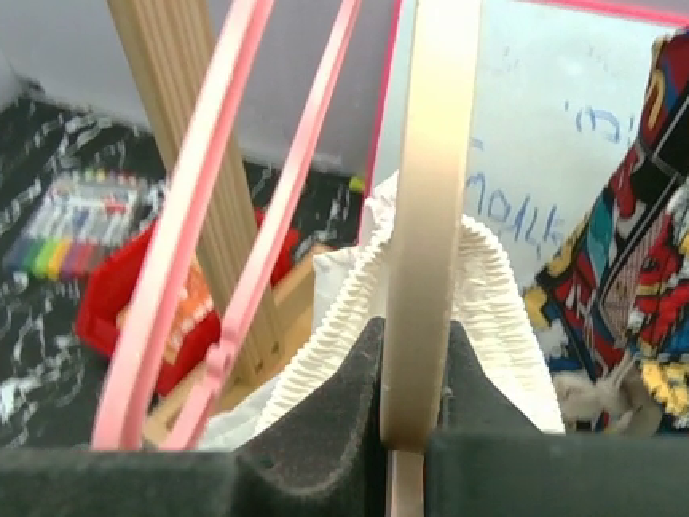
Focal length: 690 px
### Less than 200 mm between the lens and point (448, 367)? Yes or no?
Yes.

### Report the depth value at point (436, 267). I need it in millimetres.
79 mm.

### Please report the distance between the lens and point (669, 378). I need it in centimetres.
24.4 cm.

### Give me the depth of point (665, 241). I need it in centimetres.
26.7 cm.

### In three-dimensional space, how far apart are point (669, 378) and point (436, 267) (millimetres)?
204 mm.

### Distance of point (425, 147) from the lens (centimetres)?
7.6 cm.

